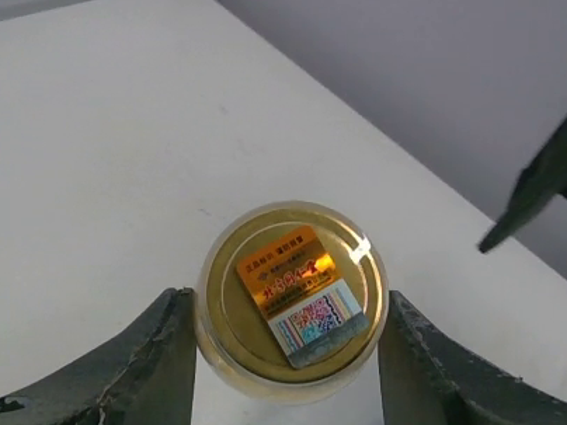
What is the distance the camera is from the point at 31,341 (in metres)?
0.359

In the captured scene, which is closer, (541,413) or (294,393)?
(541,413)

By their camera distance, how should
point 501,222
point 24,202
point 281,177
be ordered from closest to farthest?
point 501,222, point 24,202, point 281,177

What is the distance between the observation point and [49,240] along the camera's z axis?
412 mm

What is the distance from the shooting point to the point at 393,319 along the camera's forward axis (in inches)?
4.66

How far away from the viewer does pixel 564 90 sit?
23.63 inches

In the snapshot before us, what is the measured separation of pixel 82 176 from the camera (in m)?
0.463

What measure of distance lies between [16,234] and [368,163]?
38.0cm

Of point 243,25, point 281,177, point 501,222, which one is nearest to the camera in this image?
point 501,222

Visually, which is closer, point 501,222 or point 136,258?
point 501,222

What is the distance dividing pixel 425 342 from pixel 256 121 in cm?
52.1

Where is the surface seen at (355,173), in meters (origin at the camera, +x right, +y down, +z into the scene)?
(0.080, -0.043, 0.613)

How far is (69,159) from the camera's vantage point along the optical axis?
47.0cm

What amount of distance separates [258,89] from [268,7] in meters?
0.161

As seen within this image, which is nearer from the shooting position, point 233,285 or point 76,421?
point 76,421

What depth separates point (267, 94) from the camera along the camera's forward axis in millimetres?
644

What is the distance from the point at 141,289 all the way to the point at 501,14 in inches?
18.81

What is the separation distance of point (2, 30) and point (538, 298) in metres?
0.621

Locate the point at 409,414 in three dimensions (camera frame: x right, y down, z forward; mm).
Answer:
(23, 37, 98)

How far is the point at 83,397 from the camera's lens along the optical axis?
0.249 feet

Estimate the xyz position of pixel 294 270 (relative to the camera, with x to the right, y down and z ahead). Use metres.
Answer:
(0.002, 0.012, 0.113)

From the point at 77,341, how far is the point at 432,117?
19.77 inches

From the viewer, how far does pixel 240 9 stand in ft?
2.507
